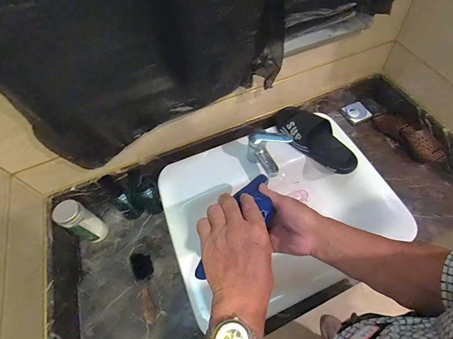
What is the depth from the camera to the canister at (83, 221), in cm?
68.7
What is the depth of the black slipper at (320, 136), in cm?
77.1
